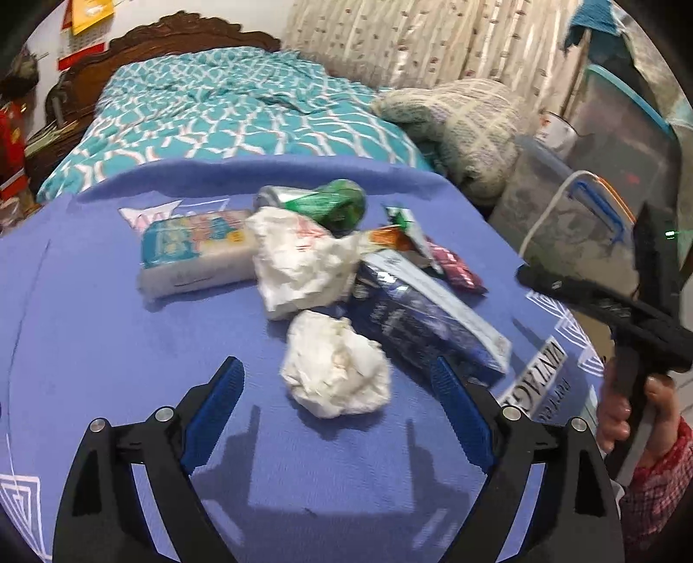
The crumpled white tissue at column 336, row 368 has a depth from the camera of 5.1 in.
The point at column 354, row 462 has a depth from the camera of 5.2 in.
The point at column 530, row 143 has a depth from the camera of 15.3 in.
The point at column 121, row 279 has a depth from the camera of 6.8 in.
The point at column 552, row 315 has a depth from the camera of 11.0 in.
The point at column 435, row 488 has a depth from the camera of 4.9 in.
